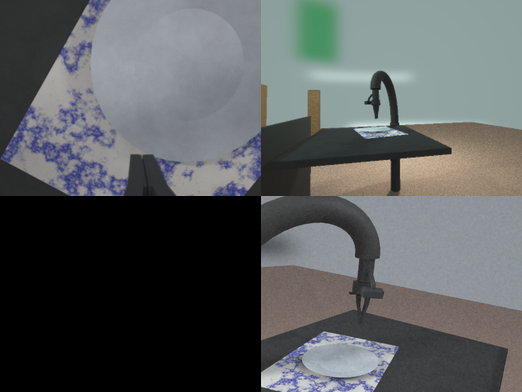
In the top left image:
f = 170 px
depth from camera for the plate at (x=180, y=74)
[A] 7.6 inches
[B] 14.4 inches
A
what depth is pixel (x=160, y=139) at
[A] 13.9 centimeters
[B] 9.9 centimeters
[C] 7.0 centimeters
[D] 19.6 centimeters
D
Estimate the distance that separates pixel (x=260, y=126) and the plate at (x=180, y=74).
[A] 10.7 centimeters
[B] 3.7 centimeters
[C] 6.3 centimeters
A
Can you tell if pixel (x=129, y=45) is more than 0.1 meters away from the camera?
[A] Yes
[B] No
A
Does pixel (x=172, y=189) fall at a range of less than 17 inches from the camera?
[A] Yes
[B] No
A
